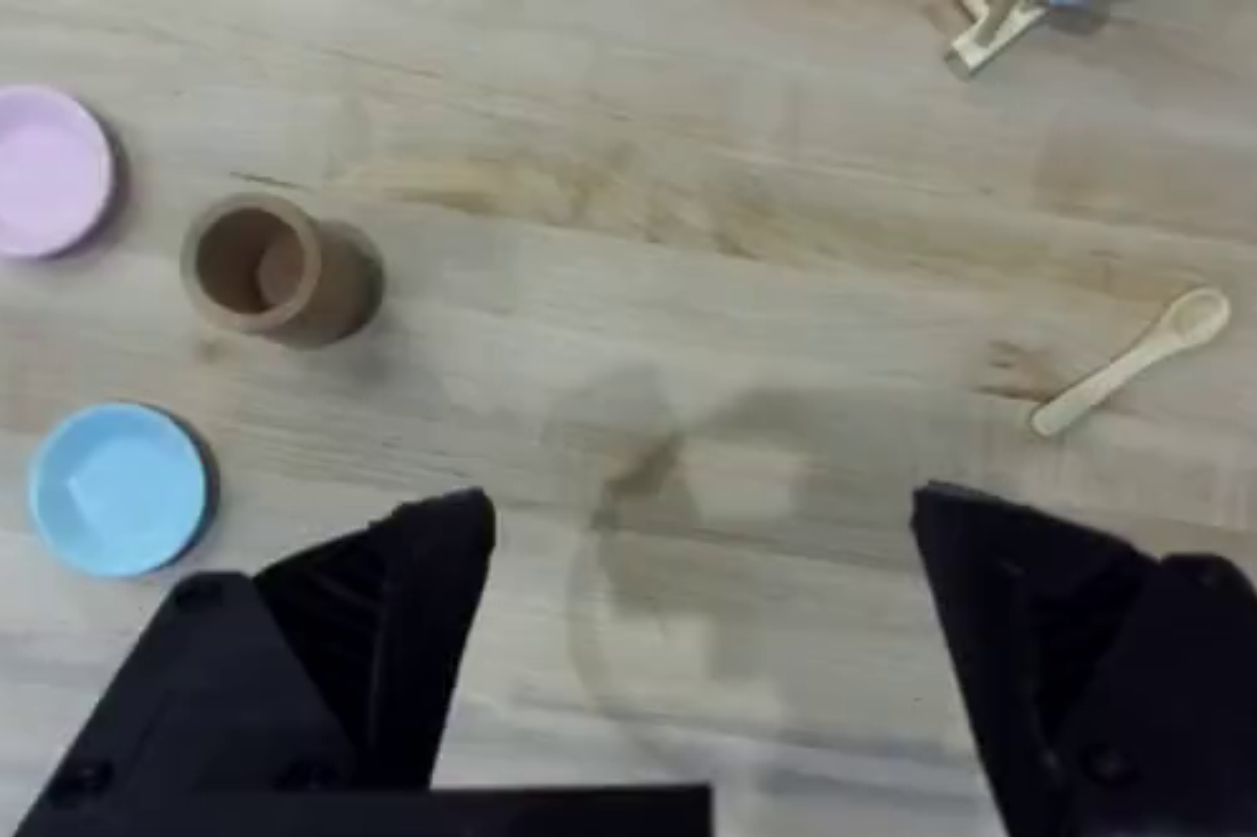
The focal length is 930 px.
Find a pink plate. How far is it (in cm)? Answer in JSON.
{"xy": [26, 170], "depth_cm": 42.9}
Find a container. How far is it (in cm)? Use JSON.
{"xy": [276, 274], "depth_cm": 42.2}
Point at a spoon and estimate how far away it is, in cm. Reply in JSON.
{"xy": [1131, 362], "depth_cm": 44.3}
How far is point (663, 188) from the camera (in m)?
0.441
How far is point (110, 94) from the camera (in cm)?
43.5
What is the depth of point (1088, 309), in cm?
44.5
